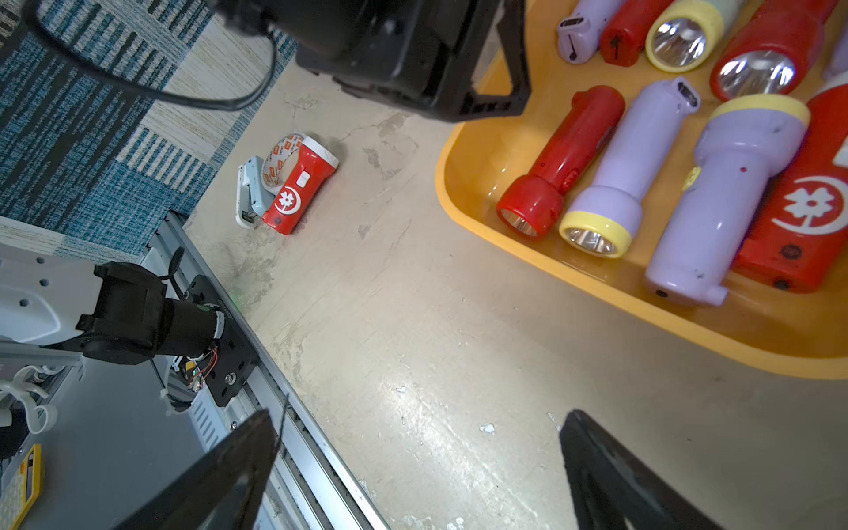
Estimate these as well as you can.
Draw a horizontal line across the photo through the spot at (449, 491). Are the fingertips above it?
Yes
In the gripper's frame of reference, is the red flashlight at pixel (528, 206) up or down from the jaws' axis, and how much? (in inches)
Up by 0.8 in
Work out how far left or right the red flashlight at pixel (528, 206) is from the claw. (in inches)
Right by 3.3 in
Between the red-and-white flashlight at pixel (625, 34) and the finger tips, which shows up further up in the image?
The red-and-white flashlight at pixel (625, 34)
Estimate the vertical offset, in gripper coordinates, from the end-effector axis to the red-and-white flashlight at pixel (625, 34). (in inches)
Up by 5.4 in
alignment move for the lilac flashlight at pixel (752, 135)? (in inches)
Right by 7.9 in, up by 2.8 in
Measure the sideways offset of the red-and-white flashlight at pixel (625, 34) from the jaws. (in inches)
Right by 6.7 in
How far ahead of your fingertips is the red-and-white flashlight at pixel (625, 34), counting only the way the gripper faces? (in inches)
9.4 in
